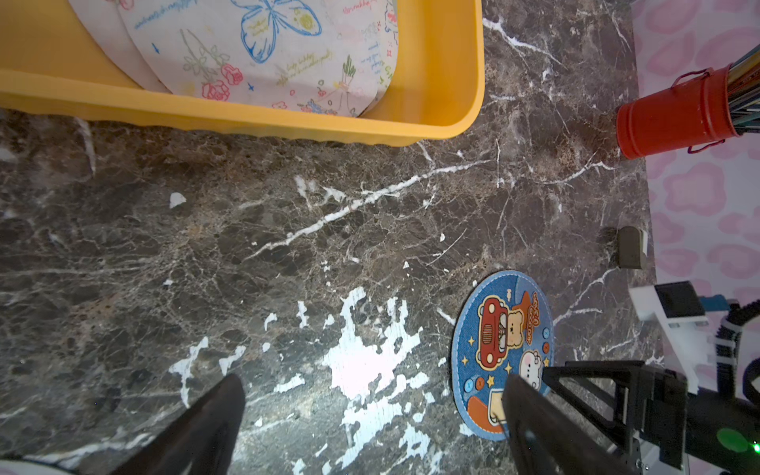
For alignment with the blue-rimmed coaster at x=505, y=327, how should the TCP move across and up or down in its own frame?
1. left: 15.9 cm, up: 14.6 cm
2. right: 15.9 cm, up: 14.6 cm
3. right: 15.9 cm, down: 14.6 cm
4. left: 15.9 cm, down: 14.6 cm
3
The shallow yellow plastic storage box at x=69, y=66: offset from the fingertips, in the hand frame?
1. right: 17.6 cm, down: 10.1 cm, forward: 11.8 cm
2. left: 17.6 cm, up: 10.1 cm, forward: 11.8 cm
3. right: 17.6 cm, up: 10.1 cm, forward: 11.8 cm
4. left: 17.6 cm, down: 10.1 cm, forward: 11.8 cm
2
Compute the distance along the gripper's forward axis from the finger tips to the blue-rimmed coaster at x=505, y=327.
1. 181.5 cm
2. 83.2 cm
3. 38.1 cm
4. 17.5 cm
4
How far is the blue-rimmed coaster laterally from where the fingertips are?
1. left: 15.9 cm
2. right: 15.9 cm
2
